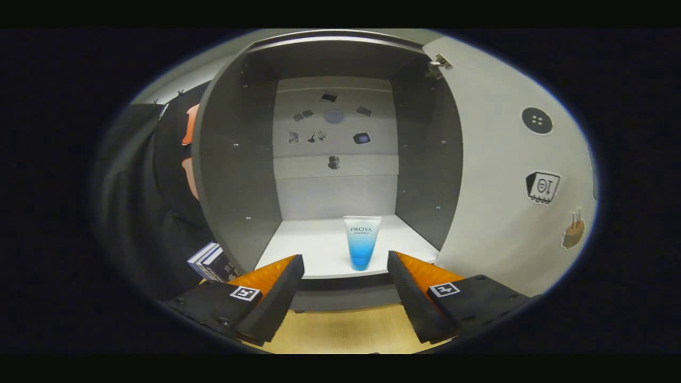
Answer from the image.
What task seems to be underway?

The gripper seems to be picking up or placing a tube in the cabinet.

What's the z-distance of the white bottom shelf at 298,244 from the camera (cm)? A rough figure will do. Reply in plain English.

In this image, the depth of the white bottom shelf at 298,244 is roughly 40 cm.

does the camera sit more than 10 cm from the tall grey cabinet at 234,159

yes

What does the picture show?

It shows an open gripper in front of a blue and white tube standing inside an open grey cabinet.

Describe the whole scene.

A wide-angle view looks into an open grey cabinet with a blue and white tube standing on its white bottom surface. Two black and orange gripper fingers reach in from the bottom of the view. Stickers decorate the cabinet's back panel and the pale open door on the right, and some books are at the lower left.

